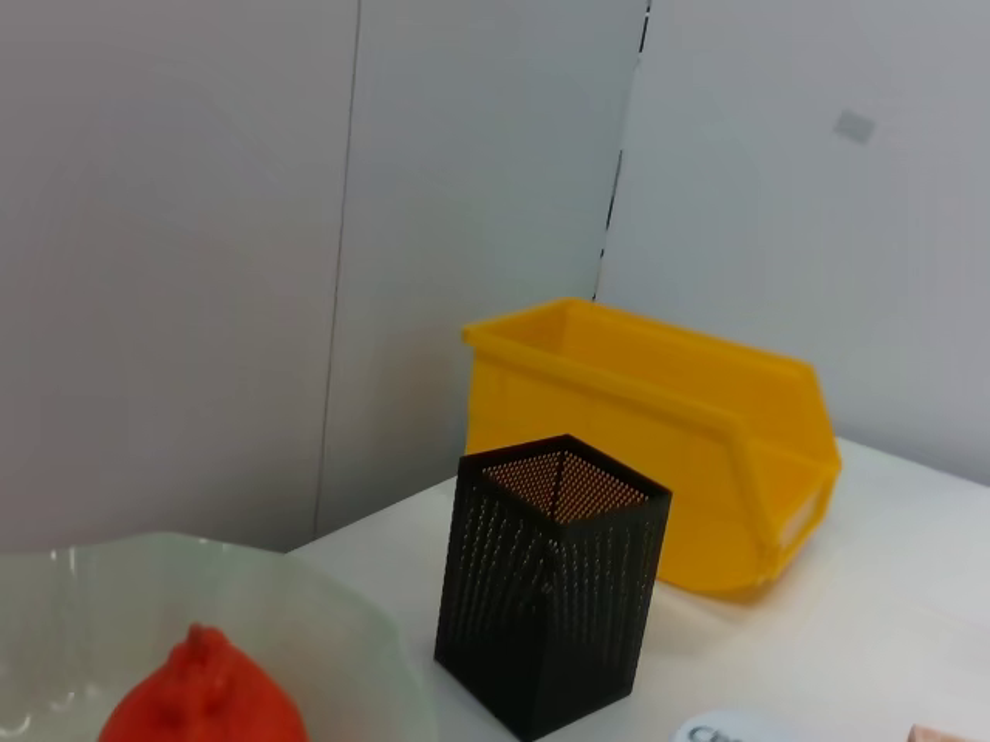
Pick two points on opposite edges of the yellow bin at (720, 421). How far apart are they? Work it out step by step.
Physical span ≈ 23.3 cm
Edges: (471, 397), (828, 499)
Apparent span = √((828 - 471)² + (499 - 397)²) = 371 px
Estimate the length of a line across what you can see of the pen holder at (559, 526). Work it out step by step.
Physical span ≈ 9.4 cm
Edges: (446, 570), (646, 607)
Apparent span = √((646 - 446)² + (607 - 570)²) = 203 px
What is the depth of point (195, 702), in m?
0.318
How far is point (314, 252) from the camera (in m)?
0.558
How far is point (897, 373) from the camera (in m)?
0.821
